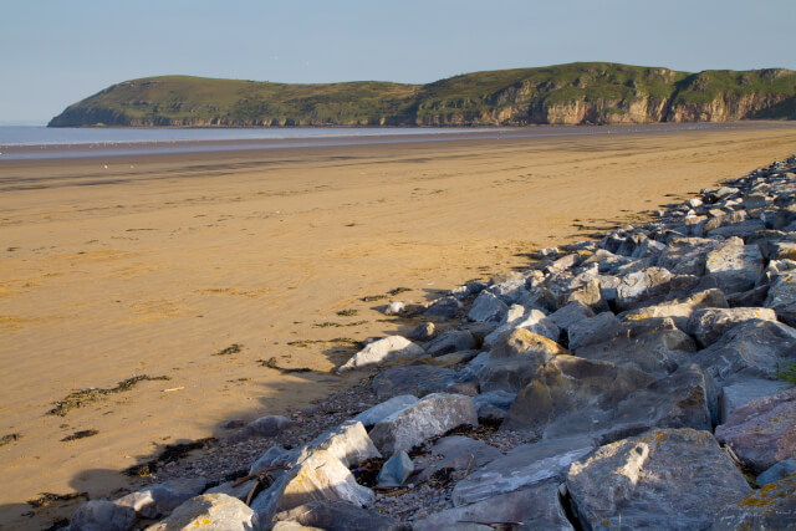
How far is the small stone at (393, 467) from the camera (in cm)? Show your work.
Endpoints: (407, 452), (378, 487)
True size ≈ 23.4 cm
Apparent size = sqrt((407 - 378)^2 + (487 - 452)^2) = 45 px
Focal length ≈ 680 px
Distance = focal length * true size / apparent size = 680 * 23.4 / 45 = 353.6 cm
